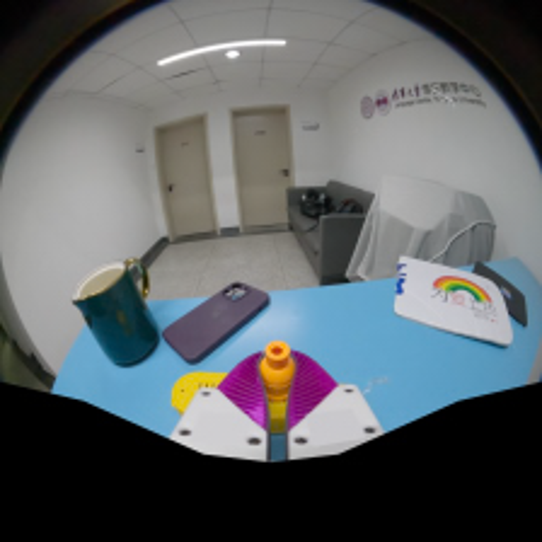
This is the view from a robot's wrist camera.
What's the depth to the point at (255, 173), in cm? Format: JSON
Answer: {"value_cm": 305.8}
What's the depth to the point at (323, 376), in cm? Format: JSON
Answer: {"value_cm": 10.9}
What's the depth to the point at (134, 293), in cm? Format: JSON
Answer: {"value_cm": 21.7}
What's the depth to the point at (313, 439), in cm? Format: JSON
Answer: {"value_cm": 6.0}
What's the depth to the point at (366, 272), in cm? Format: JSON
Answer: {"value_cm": 110.0}
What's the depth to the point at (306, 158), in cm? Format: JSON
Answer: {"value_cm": 294.9}
